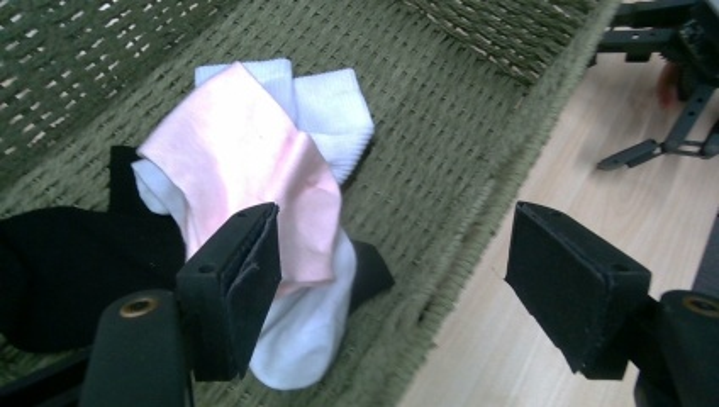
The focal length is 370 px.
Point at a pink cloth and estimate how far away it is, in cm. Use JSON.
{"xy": [228, 148], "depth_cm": 19.9}
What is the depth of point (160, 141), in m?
0.183
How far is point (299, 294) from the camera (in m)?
0.202
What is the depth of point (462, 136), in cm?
28.7
